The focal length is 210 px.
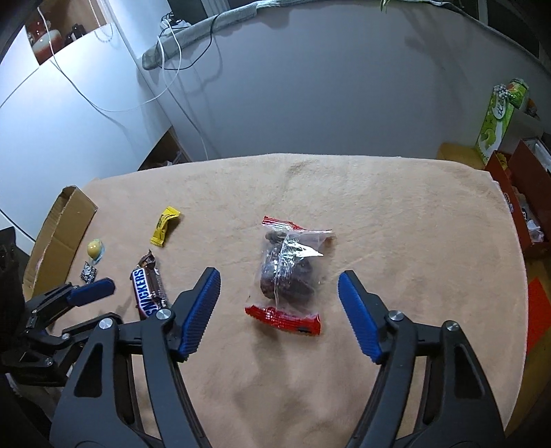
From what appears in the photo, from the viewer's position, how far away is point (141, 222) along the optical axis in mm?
230

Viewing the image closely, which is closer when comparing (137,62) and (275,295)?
(275,295)

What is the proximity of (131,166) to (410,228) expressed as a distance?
0.729 m

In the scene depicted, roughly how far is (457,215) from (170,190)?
31.8cm

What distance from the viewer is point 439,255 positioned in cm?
12.8

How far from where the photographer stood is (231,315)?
147mm

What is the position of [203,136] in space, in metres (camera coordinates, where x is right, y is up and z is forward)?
(-0.276, 0.307, 0.723)

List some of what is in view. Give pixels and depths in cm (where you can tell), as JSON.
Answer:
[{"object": "peach fleece cloth", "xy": [378, 221], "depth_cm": 15.9}, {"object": "plain pale wall", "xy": [328, 86], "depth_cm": 47.1}, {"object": "green carton", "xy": [500, 118]}]

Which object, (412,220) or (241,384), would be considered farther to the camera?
(412,220)

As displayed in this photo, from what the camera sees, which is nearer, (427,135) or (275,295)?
(275,295)

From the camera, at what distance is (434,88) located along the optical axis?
36.4 cm

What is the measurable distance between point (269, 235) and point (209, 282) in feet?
0.221

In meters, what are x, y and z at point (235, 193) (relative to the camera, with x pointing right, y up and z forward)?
(-0.043, 0.025, 0.213)

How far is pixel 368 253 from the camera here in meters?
0.148

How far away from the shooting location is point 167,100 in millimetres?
592

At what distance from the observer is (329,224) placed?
6.65 inches

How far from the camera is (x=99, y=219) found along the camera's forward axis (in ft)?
0.887

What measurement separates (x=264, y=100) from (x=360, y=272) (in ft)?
1.864
